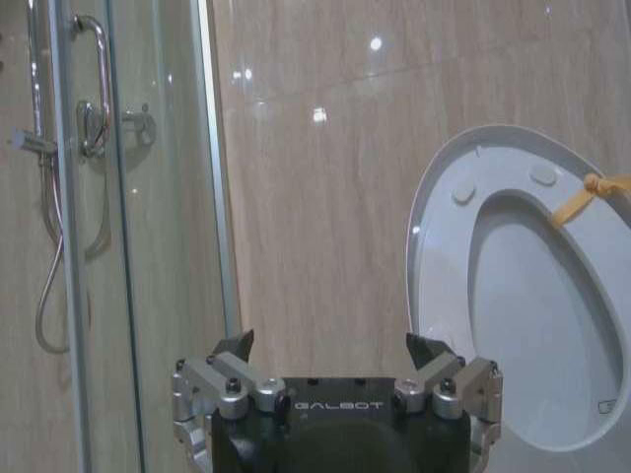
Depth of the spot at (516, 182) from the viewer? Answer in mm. Roughly 539 millimeters from the viewpoint.
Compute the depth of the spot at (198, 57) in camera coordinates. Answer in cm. I'd estimate 85.4 centimeters.
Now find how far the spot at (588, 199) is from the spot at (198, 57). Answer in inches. Around 34.8 inches, point to point.
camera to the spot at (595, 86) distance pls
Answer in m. Depth: 0.770 meters.
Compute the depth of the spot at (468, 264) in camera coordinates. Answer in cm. Its depth is about 54.6 centimeters.
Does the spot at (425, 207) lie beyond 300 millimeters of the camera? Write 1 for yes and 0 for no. 1
